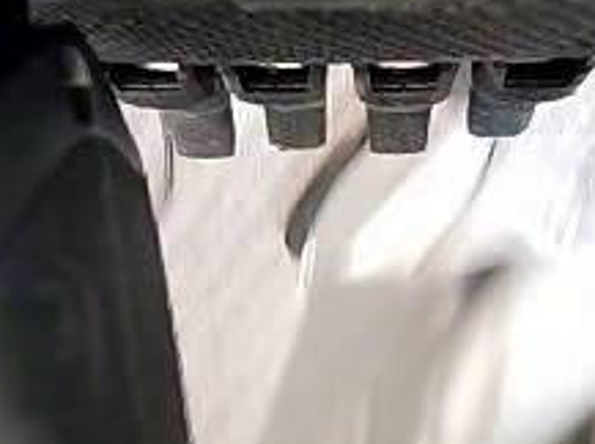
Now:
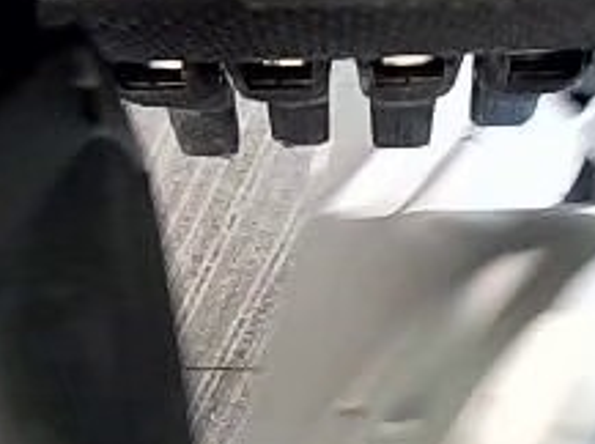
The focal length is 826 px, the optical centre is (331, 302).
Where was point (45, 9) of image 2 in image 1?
on the gripper
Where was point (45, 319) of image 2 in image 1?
on the gripper
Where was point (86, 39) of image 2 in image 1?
on the gripper
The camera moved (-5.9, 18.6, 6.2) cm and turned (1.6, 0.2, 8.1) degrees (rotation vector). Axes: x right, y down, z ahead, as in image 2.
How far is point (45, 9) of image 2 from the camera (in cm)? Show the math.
Same point in image 1: it moves with the camera, so can't triangulate
Estimated depth ~ 6.8 cm
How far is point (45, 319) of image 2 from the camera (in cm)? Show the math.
Same point in image 1: it moves with the camera, so can't triangulate
Estimated depth ~ 5.5 cm
